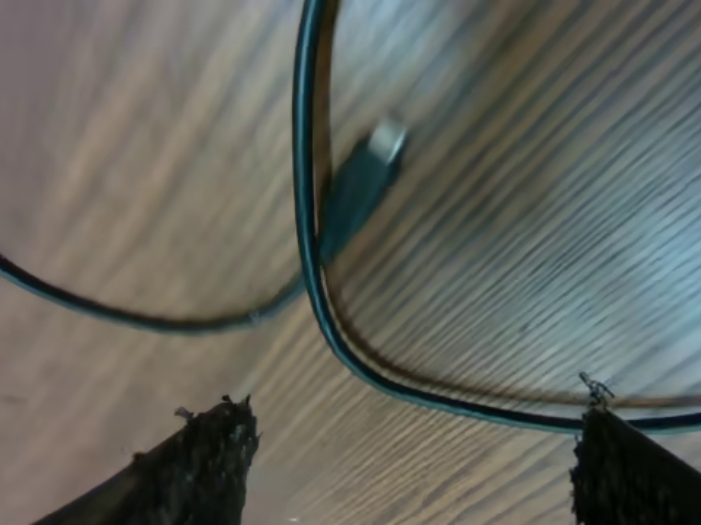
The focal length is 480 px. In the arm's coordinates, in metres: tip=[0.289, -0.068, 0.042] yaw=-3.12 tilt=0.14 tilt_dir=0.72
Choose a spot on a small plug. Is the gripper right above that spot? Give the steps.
Small plug: pixel (364, 172)
Where the gripper would land: (439, 298)
Error right in the picture ≈ -0.019 m
Error up in the picture ≈ 0.038 m
Picture right, in the arm's axes = (cos(yaw), sin(yaw)) = (cos(-3.12), sin(-3.12)) = (-1.000, -0.022)
Picture up, in the arm's axes = (-sin(yaw), cos(yaw)) = (0.022, -1.000)
Move = error right * picture right + error up * picture up = -0.019 * (-1.000, -0.022) + 0.038 * (0.022, -1.000) = (0.020, -0.038) m
New position = tip + move = (0.289, -0.068) + (0.020, -0.038) = (0.309, -0.106) m
Distance to move = sqrt(0.020^2 + (-0.038)^2) = 0.043 m
Lined up (within 0.02 m)? 0.043 >= 0.02, so no
